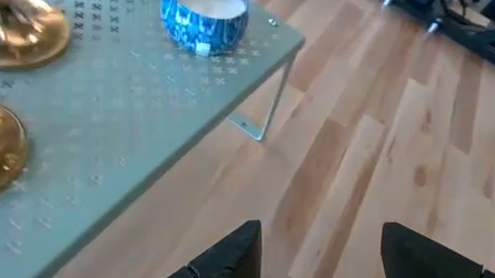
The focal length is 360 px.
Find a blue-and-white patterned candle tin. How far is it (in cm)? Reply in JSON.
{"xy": [205, 2], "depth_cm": 24.8}
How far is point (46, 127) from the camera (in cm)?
19.8
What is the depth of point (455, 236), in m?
0.464
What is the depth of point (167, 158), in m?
0.214
